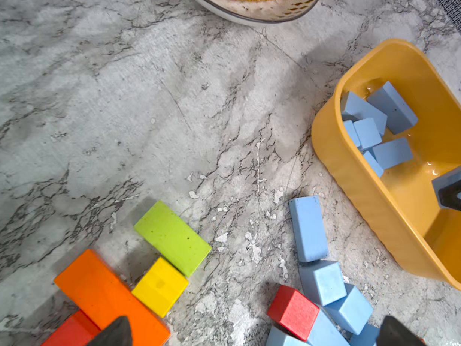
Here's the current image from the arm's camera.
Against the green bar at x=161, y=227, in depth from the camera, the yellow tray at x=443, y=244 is farther.
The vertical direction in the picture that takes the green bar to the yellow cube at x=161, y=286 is down.
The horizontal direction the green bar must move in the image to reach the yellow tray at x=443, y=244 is right.
